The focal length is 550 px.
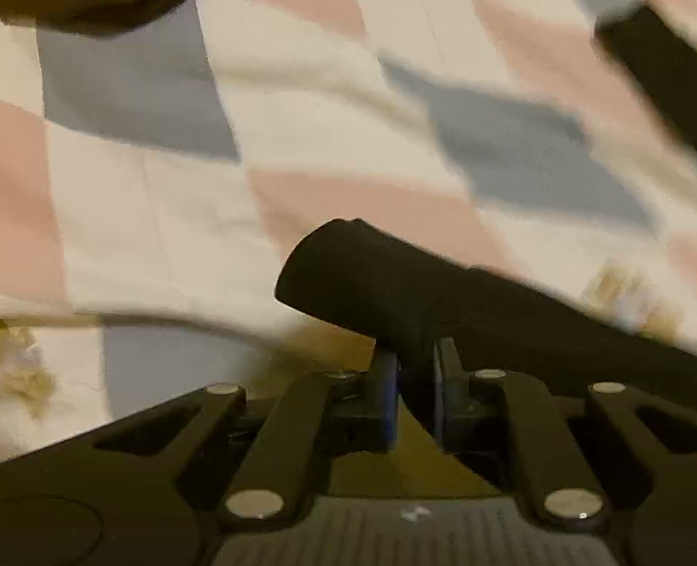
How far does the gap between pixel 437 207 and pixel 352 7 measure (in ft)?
0.54

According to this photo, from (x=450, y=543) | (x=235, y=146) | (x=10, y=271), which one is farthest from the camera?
(x=235, y=146)

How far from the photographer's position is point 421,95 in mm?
331

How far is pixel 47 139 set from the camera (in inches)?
11.09

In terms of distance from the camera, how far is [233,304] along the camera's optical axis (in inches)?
10.56

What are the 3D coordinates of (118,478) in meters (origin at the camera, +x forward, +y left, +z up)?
(0.068, 0.033, -0.028)

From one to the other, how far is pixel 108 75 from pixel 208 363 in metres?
0.19

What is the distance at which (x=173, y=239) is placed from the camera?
0.28 m

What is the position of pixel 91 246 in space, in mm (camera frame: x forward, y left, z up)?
(268, 138, 16)

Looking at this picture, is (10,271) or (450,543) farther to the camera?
(10,271)

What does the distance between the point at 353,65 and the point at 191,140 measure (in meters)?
0.11

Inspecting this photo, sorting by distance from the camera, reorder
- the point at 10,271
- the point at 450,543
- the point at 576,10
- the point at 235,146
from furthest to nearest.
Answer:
the point at 576,10, the point at 235,146, the point at 10,271, the point at 450,543

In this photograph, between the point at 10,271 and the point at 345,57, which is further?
the point at 345,57

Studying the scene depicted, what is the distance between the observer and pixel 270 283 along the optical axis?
0.28 metres

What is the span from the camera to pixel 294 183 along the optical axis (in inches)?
11.69

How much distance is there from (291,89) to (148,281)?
0.14 metres

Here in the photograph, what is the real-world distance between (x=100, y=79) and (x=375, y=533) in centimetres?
32.2

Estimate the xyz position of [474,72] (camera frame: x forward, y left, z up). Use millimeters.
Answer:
(354, -87, 147)

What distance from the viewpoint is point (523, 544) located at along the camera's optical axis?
0.183 feet

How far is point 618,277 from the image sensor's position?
29.3cm

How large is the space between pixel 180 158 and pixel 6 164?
11.0 centimetres

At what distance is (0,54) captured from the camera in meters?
0.28

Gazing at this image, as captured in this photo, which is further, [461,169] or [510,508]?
[461,169]
